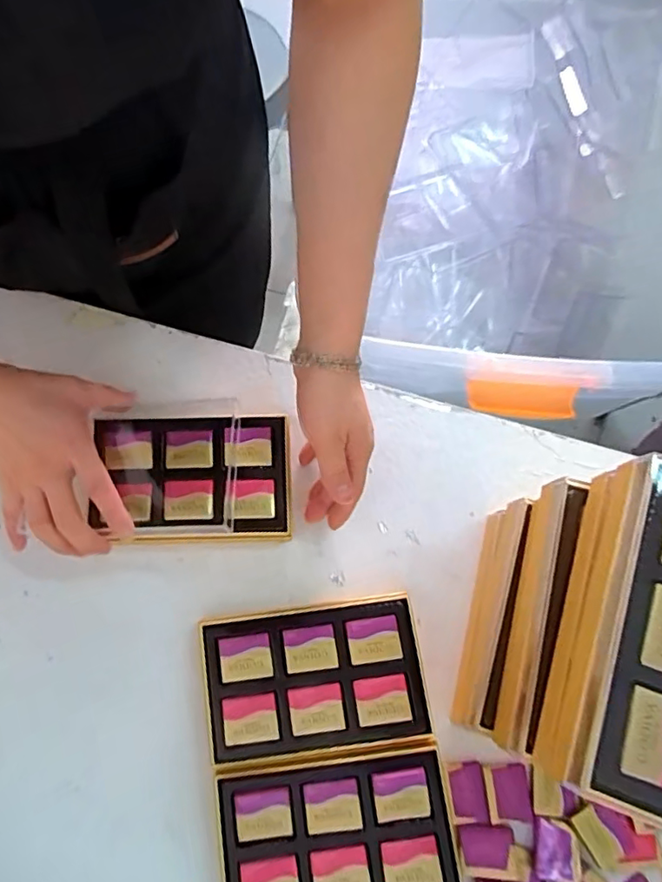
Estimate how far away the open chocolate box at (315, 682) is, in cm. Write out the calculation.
Edge pixels: (206, 698), (422, 667)
Actual span ≈ 16.7 cm
Span in pixels = √((422 − 206)² + (698 − 667)²) = 218 px
Focal length ≈ 570 px
Distance from the camera = focal length × actual span ÷ span in pixels = 570 × 16.7 ÷ 218 = 43.7 cm
